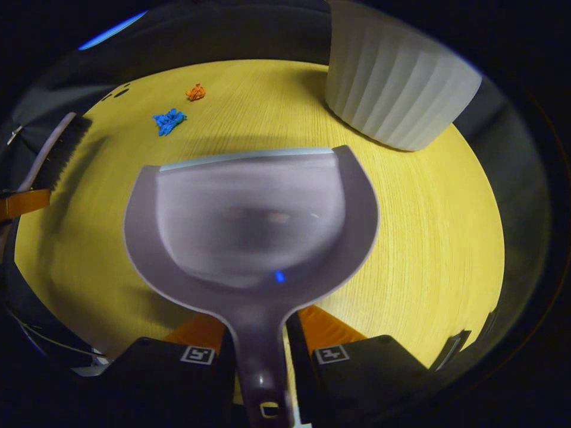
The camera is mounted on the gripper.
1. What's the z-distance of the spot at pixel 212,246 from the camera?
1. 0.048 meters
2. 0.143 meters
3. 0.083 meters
2
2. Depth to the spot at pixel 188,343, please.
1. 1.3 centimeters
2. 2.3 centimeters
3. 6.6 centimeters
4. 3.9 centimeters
3
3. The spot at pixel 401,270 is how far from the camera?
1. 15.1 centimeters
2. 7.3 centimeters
1
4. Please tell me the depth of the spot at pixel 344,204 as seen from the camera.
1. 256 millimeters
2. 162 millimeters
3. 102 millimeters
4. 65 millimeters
2
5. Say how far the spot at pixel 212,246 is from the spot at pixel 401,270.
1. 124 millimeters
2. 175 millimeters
2
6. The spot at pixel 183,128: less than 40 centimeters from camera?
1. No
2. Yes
2
